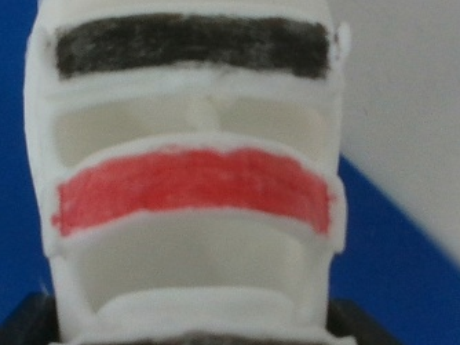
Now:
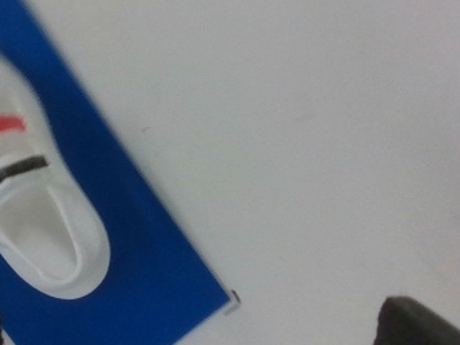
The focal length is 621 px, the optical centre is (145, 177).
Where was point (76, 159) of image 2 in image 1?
hidden
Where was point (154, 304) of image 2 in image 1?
[399, 322]
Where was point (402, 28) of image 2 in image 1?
out of view
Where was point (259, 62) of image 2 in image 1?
out of view
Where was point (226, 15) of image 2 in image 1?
out of view
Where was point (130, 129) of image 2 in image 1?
hidden
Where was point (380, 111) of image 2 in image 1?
out of view
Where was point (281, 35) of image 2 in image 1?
out of view
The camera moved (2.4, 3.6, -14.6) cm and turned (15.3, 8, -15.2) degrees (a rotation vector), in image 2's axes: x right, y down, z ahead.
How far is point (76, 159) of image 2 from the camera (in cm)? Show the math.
Match in image 1: hidden, so can't triangulate
Depth by eye ≈ 30.1 cm
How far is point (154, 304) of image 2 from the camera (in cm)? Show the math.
Match in image 1: (399, 322)
Lens distortion: small
With the camera's turn undone = (399, 322) rotated by (-15.3, -8, 15.2) degrees = (254, 558)
Disparity in y = 558 − 304 = 254 px
Pixels from centre = 558 − 177 = 381 px
Depth = (focal length × move down − pixels from centre × move ahead) / disparity = (621 × 3.6 − 381 × (-14.6)) / 254 = (2235.6 − (-5562.6)) / 254 = 7798.2 / 254 = 30.7 cm
